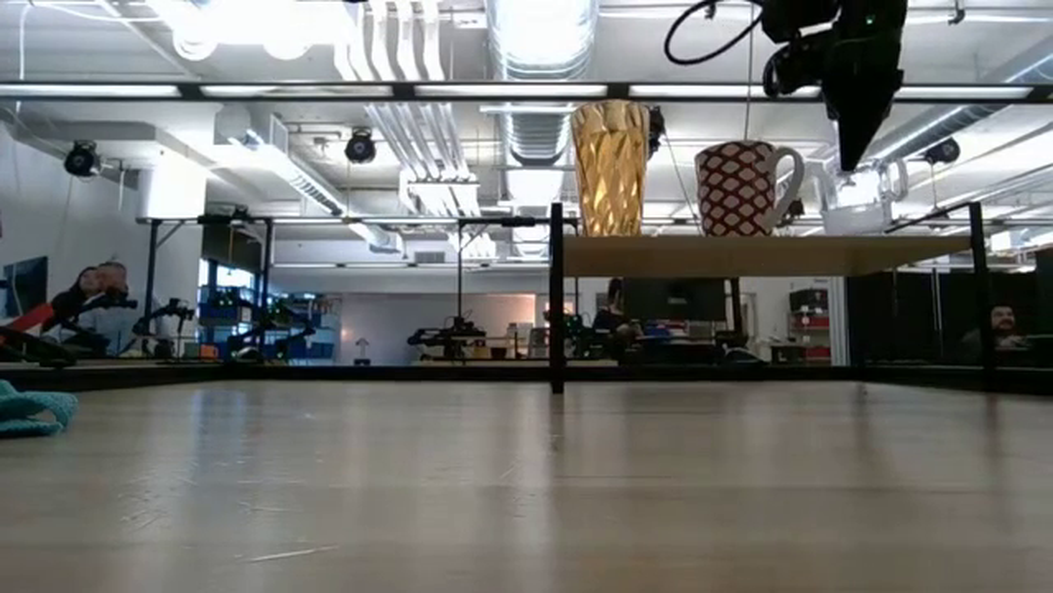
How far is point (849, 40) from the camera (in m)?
0.466
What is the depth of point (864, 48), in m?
0.461
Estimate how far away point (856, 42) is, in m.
0.464
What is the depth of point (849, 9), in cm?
52.6
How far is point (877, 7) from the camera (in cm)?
50.9
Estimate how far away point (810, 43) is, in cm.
53.3
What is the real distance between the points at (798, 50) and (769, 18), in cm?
8.3
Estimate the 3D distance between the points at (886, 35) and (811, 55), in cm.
8.8
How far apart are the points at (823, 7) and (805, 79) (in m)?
0.074
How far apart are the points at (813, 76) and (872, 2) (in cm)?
7.8
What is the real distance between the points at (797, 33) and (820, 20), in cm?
6.1
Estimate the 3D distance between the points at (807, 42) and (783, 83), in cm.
4.2
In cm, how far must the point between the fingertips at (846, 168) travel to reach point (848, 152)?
1.7
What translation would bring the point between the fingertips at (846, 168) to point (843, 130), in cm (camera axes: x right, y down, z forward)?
-1.1, -3.5, -1.2
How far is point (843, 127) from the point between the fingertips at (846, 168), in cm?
4.2
